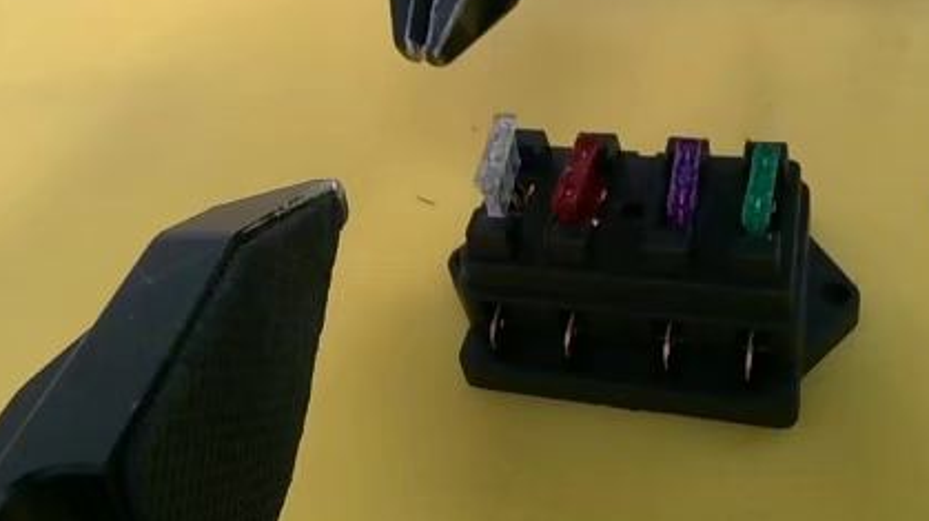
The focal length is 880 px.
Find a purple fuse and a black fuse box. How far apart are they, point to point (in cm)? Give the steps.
Purple fuse: at (688, 151), depth: about 16.0 cm
Black fuse box: at (615, 302), depth: about 15.7 cm
Gap in the image plane: about 3.0 cm
Depth gap = 16.0 - 15.7 = 0.3 cm
Straight-line distance = sqrt(gap in the image plane^2 + depth gap^2) = sqrt(3.0^2 + 0.3^2) = 3.0 cm
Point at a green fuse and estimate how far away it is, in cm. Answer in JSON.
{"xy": [759, 207], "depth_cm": 15.0}
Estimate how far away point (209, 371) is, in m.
0.067
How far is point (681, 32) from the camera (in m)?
0.250
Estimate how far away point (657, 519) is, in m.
0.144
